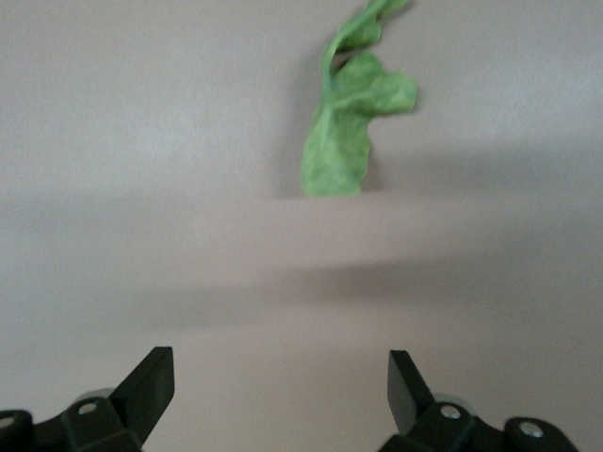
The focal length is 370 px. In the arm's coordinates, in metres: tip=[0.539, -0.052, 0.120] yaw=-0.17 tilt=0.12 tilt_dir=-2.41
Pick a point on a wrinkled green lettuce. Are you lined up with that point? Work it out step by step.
Wrinkled green lettuce: at (359, 93)
Spot straight below the gripper: (303, 279)
Gap right in the image ≈ 0.041 m
Gap up in the image ≈ 0.132 m
Image right, in the arm's axes = (cos(yaw), sin(yaw)) = (cos(-0.17), sin(-0.17)) = (0.986, -0.169)
Image up, in the arm's axes = (-sin(yaw), cos(yaw)) = (0.169, 0.986)
Move = gap right × image right + gap up × image up = 0.041 × (0.986, -0.169) + 0.132 × (0.169, 0.986) = (0.063, 0.123) m
Target = tip + move = (0.539, -0.052) + (0.063, 0.123) = (0.602, 0.071) m
Length of the move = √(0.063² + 0.123²) = 0.138 m
Lined up (within 0.02 m)? 0.138 ≥ 0.02, so no
